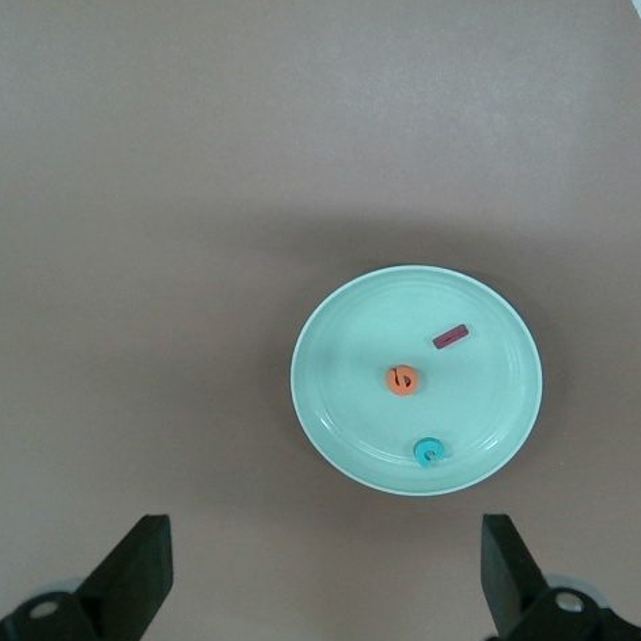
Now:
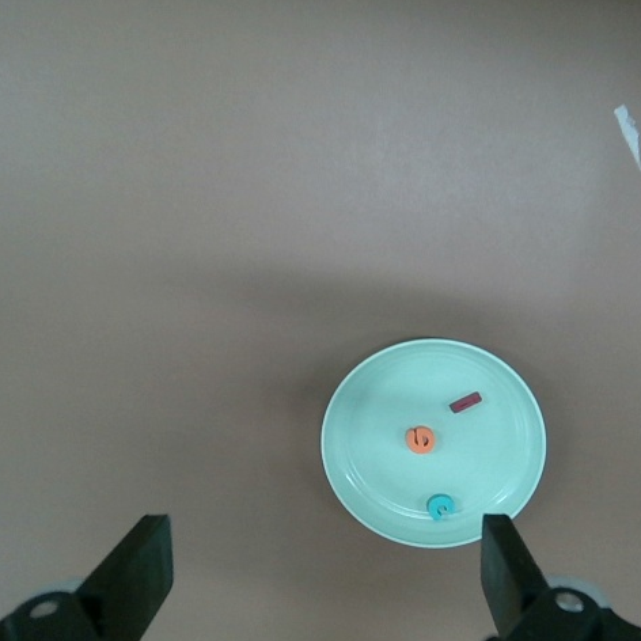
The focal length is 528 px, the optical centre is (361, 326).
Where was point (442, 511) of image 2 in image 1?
[430, 456]
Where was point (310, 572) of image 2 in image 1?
[295, 523]
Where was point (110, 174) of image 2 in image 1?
[31, 96]
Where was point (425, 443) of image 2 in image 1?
[407, 383]
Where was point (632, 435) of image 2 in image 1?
out of view
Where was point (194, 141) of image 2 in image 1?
[120, 49]
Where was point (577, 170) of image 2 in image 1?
[574, 51]
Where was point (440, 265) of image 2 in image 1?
[414, 179]
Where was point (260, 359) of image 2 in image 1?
[220, 299]
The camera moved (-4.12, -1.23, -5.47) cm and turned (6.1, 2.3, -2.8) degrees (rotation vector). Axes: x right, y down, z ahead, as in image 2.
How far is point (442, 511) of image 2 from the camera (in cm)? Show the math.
Match in image 1: (430, 456)
Lens distortion: small
With the camera's turn undone = (430, 456) rotated by (-6.1, -2.3, 2.8) degrees = (402, 520)
Disparity in x = 402 - 442 = -40 px
Pixels from centre = 402 - 361 = 41 px
Depth = (focal length * move right - pixels from centre * move ahead) / disparity = (528 * (-4.12) - 41 * (-5.47)) / (-40) = (-2175.36 - (-224.27)) / (-40) = -1951.09 / (-40) = 48.8 cm
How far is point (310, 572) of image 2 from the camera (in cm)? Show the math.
Match in image 1: (295, 523)
Lens distortion: small
With the camera's turn undone = (295, 523) rotated by (-6.1, -2.3, 2.8) degrees = (258, 587)
Disparity in x = 258 - 310 = -52 px
Pixels from centre = 258 - 361 = -103 px
Depth = (focal length * move right - pixels from centre * move ahead) / disparity = (528 * (-4.12) - (-103) * (-5.47)) / (-52) = (-2175.36 - 563.41) / (-52) = -2738.77 / (-52) = 52.7 cm
